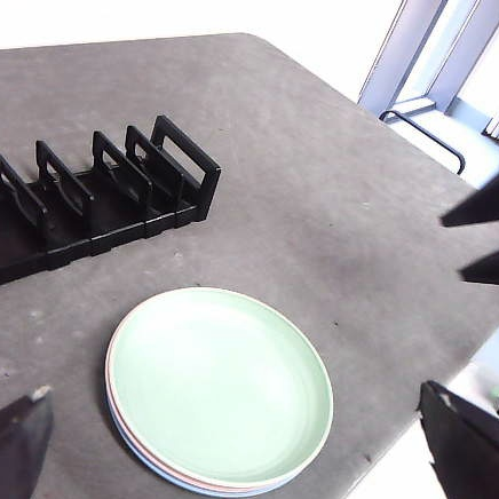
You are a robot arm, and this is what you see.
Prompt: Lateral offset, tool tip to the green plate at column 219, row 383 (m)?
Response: Looks like 0.019 m to the left.

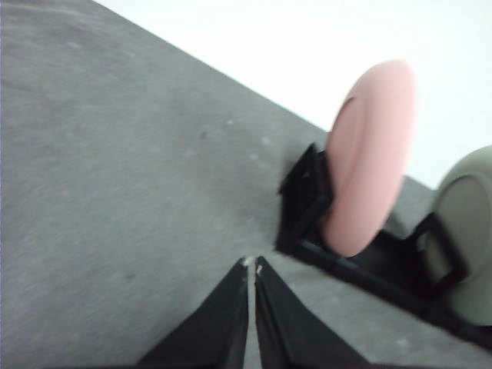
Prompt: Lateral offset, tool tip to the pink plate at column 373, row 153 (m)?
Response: Looks like 0.097 m to the right.

